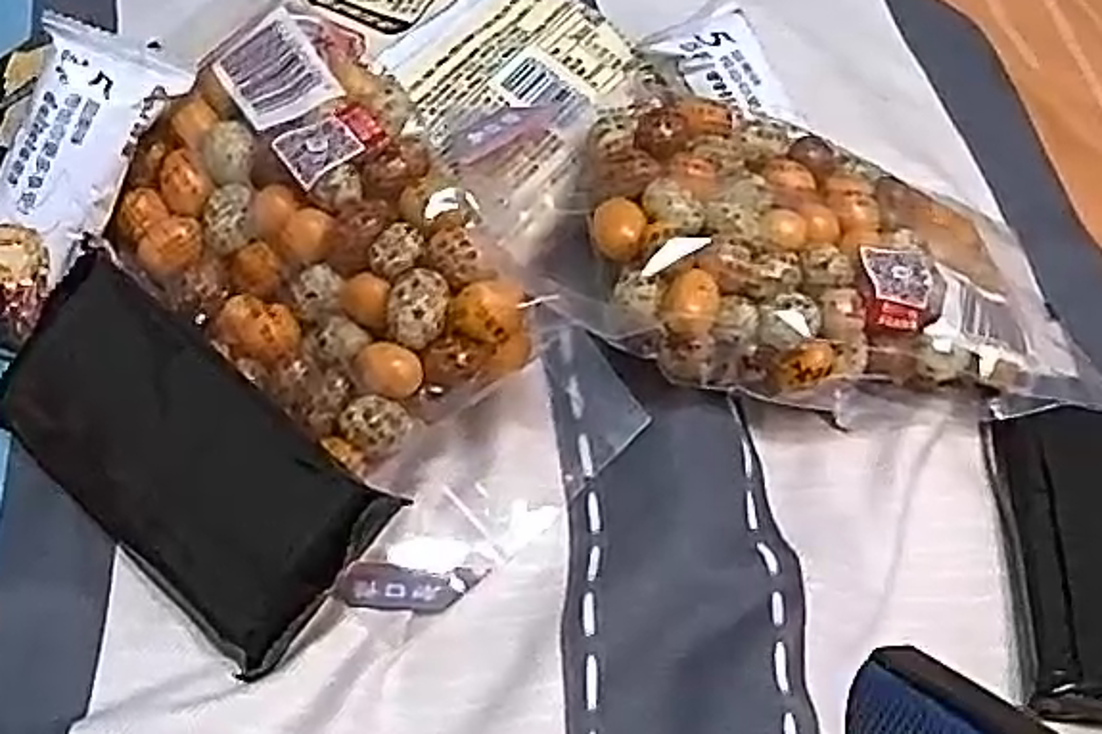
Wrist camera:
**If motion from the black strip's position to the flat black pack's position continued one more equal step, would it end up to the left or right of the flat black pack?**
Left.

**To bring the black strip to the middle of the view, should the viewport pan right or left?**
Right.

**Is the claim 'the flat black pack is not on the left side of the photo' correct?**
No.

